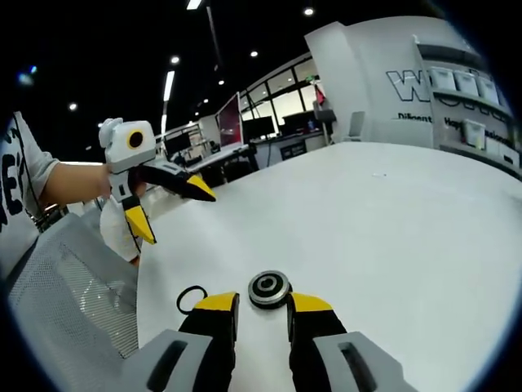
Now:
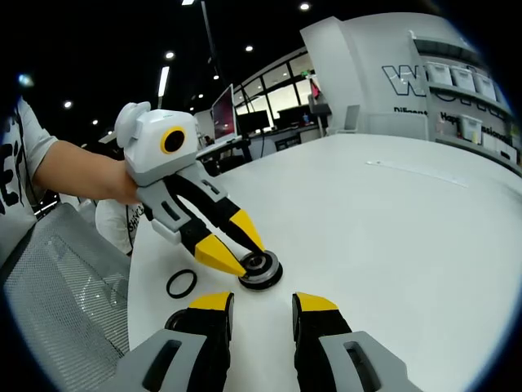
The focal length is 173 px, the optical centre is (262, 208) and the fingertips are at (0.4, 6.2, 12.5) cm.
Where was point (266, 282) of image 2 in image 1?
[276, 303]
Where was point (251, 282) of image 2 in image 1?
[262, 302]
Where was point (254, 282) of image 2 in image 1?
[265, 303]
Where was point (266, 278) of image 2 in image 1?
[277, 300]
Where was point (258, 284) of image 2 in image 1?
[268, 305]
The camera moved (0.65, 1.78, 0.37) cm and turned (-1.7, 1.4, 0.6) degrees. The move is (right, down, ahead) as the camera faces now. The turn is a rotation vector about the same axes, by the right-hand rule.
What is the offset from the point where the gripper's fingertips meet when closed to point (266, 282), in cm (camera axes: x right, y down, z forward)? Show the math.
In image 1: (276, 303)
Lens distortion: too large to triangulate
Depth ≈ 14.6 cm
Right of the camera ≈ 0.3 cm
Down from the camera ≈ 6.6 cm
Offset = (right, down, depth) − fingertips = (0.3, 6.6, 14.6) − (0.4, 6.2, 12.5) = (-0.1, 0.4, 2.1) cm
Between the fingers? no
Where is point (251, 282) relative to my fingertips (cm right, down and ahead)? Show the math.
In image 1: (262, 302)
Lens distortion: too large to triangulate
Depth ≈ 14.5 cm
Right of the camera ≈ -1.0 cm
Down from the camera ≈ 6.6 cm
Offset = (right, down, depth) − fingertips = (-1.0, 6.6, 14.5) − (0.4, 6.2, 12.5) = (-1.4, 0.4, 2.0) cm
Between the fingers? no
